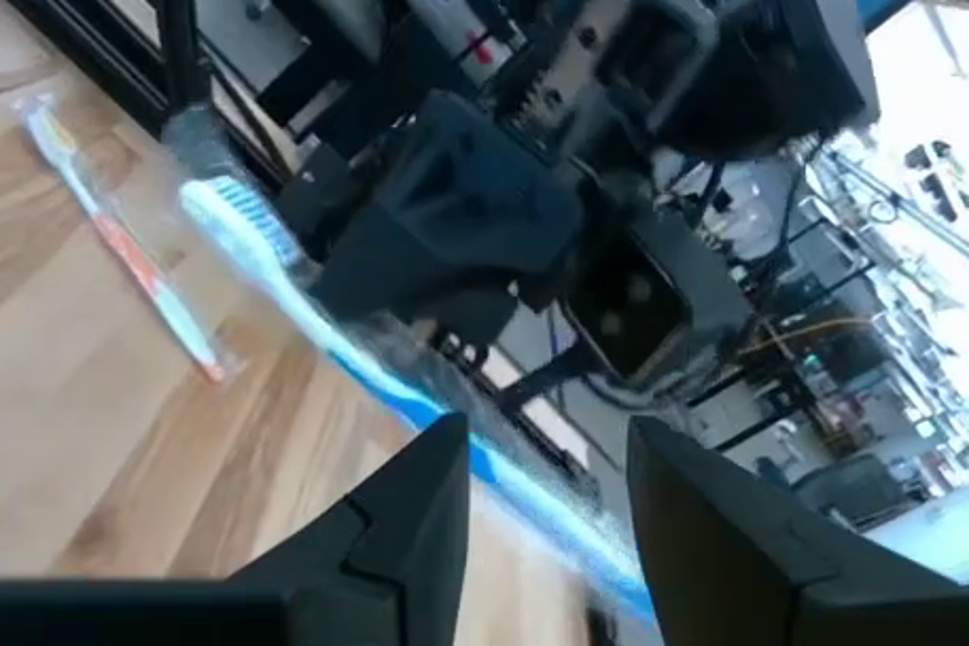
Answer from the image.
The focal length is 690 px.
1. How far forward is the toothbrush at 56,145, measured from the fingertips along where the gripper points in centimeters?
Around 32.4 centimetres to go.
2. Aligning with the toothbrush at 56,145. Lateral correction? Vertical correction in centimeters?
Move the gripper 26.6 centimetres left and 1.2 centimetres up.
